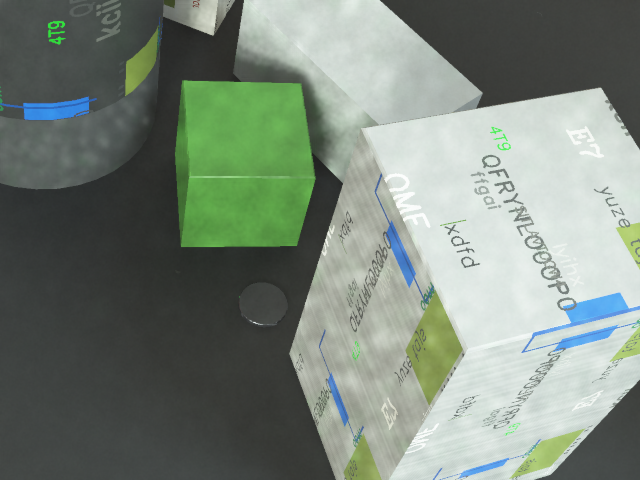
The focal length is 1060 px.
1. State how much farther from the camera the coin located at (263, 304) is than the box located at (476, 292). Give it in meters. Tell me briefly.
Just about 0.133 m.
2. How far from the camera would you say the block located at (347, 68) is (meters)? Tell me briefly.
Looks like 0.399 m.
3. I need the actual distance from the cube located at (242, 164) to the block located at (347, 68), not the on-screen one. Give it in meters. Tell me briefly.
approx 0.063 m
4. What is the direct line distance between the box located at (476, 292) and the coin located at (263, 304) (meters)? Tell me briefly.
~0.146 m
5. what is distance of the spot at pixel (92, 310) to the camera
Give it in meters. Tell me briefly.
0.373 m.
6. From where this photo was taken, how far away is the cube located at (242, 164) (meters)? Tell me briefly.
Maybe 0.365 m.
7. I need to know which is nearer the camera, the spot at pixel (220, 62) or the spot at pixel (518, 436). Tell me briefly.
Should be the spot at pixel (518, 436).
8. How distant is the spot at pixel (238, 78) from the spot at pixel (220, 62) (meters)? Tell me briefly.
Looks like 0.011 m.
